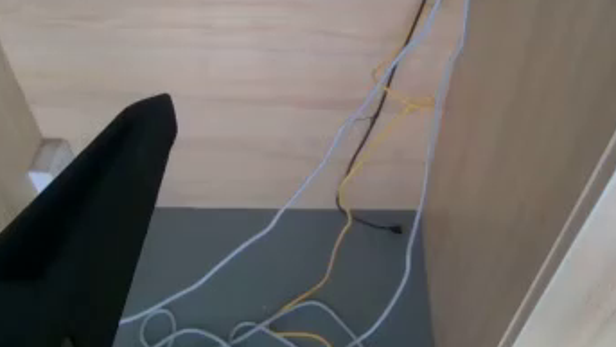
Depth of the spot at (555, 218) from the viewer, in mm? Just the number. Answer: 543
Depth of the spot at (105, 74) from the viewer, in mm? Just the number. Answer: 1044
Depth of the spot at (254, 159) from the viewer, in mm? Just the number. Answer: 1183
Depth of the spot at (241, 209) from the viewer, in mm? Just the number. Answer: 1290
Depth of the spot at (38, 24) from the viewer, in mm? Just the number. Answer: 971
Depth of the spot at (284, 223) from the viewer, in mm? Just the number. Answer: 1257
